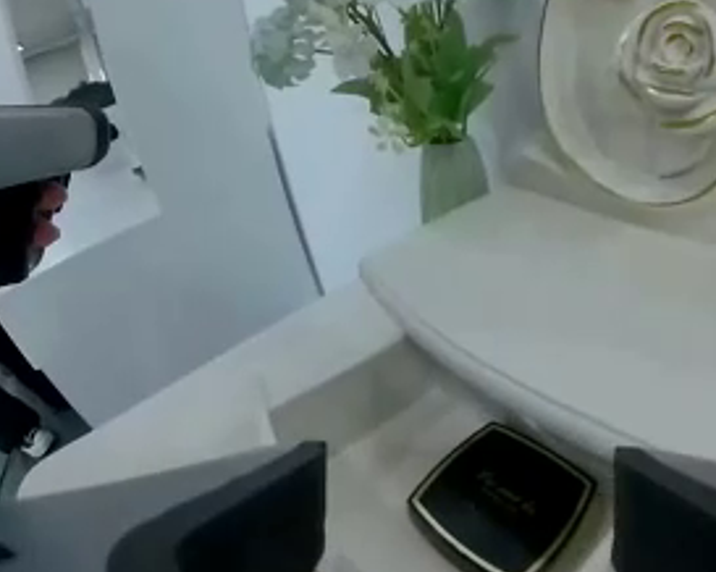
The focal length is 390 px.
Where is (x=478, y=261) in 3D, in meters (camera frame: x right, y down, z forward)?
(0.062, -0.013, 0.198)

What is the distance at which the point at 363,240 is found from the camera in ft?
2.075

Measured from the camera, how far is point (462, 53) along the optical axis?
0.208 m

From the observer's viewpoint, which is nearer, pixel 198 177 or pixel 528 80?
pixel 528 80

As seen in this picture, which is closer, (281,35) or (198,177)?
(281,35)

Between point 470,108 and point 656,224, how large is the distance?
13.5cm

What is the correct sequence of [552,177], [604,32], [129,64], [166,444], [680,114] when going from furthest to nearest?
[129,64] → [166,444] → [552,177] → [604,32] → [680,114]

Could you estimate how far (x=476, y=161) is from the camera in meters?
0.252

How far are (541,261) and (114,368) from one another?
2.798ft

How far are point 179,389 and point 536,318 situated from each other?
0.914 ft

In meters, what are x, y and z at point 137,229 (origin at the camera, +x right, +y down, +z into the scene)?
(-0.405, -0.096, 0.708)

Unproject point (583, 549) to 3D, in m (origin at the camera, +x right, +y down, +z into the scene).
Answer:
(0.094, 0.122, 0.142)

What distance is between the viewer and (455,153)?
0.824 ft

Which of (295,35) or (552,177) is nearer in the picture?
(295,35)

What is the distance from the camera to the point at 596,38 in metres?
0.151

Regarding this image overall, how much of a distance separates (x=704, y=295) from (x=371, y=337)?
9.02 inches

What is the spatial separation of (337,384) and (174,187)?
65.3 centimetres

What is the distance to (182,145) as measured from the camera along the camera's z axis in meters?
0.690

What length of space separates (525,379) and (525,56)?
199 millimetres

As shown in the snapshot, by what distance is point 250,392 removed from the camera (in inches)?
11.57

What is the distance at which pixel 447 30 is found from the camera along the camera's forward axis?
20.1 centimetres

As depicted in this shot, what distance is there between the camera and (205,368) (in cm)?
32.7

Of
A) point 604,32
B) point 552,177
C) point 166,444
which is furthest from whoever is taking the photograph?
point 166,444
